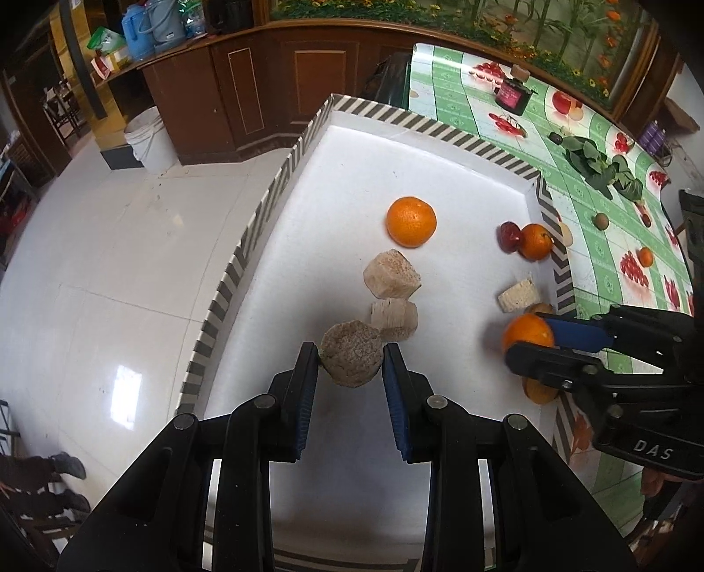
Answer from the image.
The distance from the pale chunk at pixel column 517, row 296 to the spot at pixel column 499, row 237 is 6.2 centimeters.
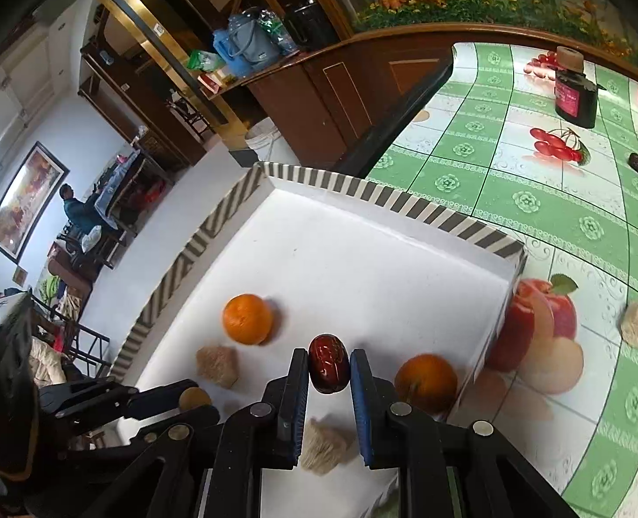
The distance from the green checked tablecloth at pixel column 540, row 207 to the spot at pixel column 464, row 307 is 10.8 centimeters.
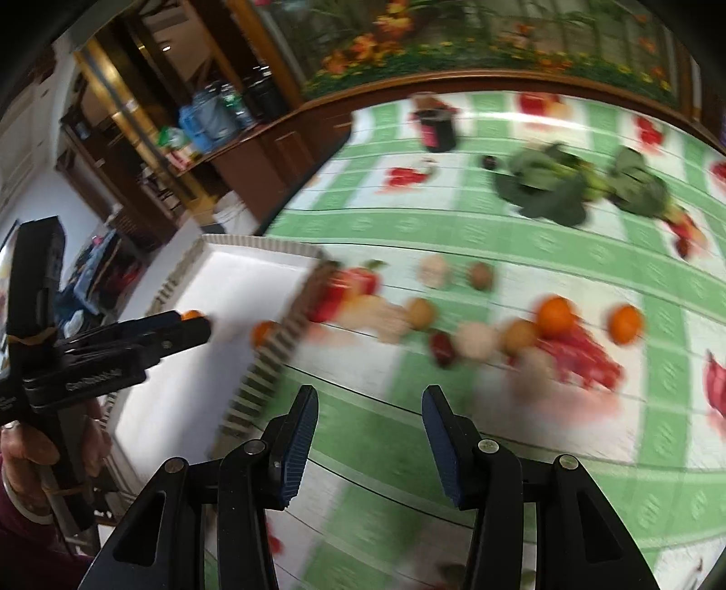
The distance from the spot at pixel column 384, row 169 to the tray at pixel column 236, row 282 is 25.5 centimeters.
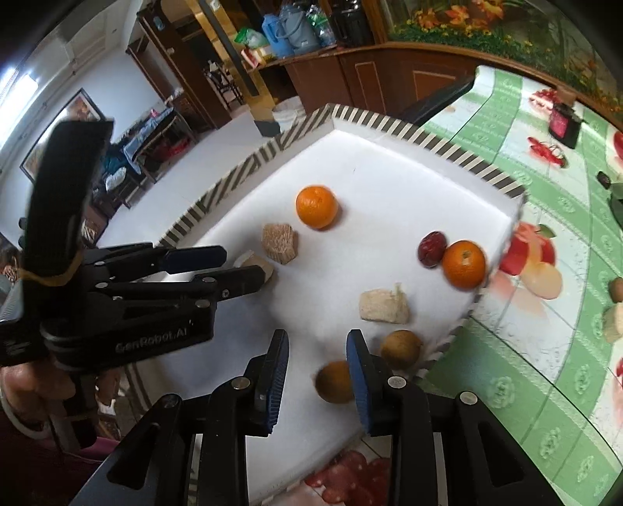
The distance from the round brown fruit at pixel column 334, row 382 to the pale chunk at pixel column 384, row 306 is 5.1 centimeters.
